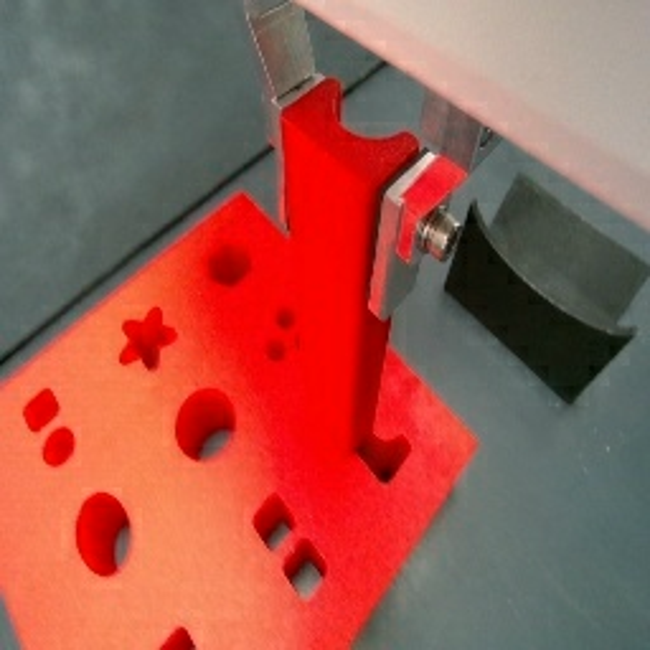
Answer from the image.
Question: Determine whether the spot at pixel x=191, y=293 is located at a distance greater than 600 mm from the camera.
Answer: Nope.

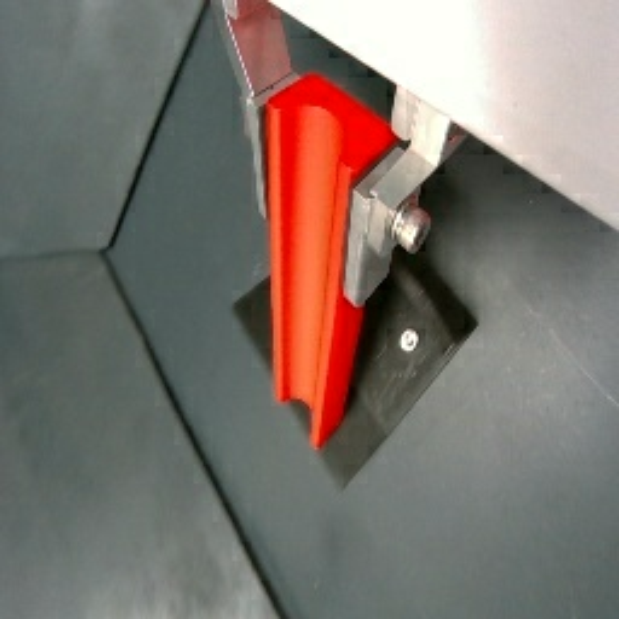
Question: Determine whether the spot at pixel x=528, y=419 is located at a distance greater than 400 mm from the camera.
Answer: Nope.

